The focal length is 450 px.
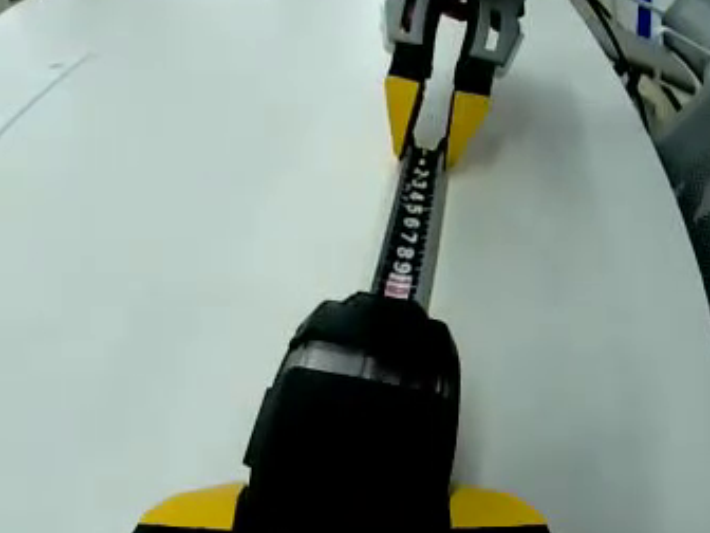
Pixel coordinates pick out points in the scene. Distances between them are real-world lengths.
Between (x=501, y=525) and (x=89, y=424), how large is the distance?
0.569 ft

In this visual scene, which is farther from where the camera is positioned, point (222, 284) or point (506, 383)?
point (222, 284)

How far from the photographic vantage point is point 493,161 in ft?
0.935

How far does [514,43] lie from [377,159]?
0.115 metres

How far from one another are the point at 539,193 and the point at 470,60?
9.5 cm

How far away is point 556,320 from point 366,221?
0.115m

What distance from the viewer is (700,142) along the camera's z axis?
11.24 inches

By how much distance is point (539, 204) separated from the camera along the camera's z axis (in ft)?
0.855

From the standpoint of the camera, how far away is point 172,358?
0.624ft

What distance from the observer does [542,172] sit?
280 millimetres

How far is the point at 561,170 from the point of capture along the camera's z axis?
0.932ft

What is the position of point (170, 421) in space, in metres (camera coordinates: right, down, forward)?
(-0.079, 0.066, 0.171)

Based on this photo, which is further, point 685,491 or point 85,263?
point 85,263

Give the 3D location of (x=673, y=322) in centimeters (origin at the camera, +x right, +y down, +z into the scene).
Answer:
(18.2, 3.0, 20.8)

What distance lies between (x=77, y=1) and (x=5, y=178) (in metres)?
0.614

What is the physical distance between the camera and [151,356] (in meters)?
0.190

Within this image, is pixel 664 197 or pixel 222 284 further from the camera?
pixel 664 197

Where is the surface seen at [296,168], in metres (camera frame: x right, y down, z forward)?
(-0.036, -0.061, 0.273)

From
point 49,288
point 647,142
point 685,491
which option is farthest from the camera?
point 647,142

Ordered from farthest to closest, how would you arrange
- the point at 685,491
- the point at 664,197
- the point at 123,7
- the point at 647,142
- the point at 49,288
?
the point at 123,7
the point at 647,142
the point at 664,197
the point at 49,288
the point at 685,491

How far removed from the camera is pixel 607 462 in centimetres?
16.3

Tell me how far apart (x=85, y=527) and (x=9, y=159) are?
0.315 m

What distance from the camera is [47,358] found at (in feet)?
0.607
